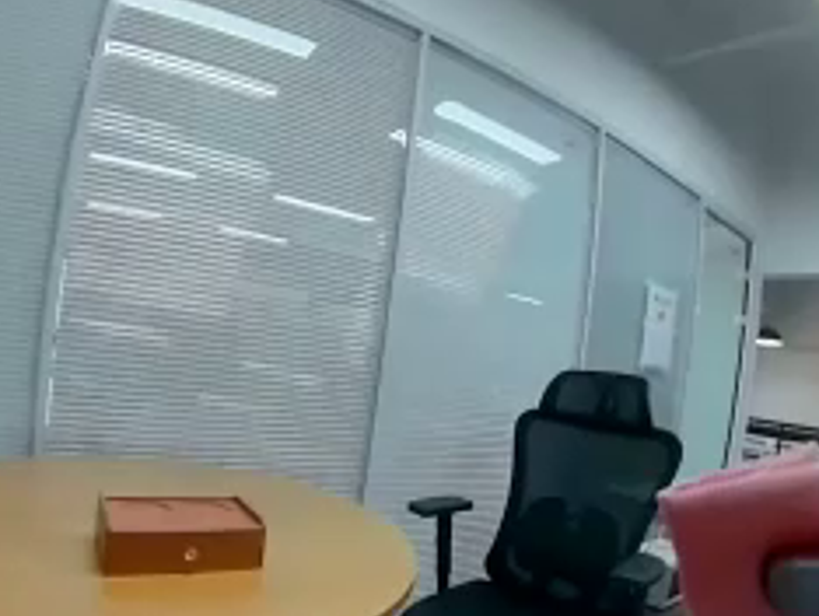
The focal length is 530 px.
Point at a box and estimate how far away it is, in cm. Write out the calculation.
Position in the image: (180, 530)
Endpoints: (99, 535), (264, 535)
Apparent span = 264 - 99 = 165 px
True span ~ 25.1 cm
Distance = focal length * true span / apparent span = 530 * 25.1 / 165 = 80.6 cm
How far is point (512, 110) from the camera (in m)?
2.206
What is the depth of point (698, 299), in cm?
313.1
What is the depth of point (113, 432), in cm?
152.7
